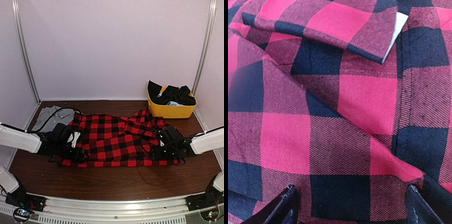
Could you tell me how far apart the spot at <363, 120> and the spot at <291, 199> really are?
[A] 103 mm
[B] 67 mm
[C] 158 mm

B

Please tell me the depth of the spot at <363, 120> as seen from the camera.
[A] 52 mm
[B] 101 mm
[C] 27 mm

B

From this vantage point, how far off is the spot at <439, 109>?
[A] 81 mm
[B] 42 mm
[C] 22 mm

A

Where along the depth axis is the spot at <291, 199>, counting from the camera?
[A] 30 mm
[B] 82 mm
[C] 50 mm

B

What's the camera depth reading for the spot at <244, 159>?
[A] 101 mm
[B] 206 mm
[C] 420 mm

A

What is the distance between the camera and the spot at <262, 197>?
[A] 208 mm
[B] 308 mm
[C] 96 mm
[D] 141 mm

C

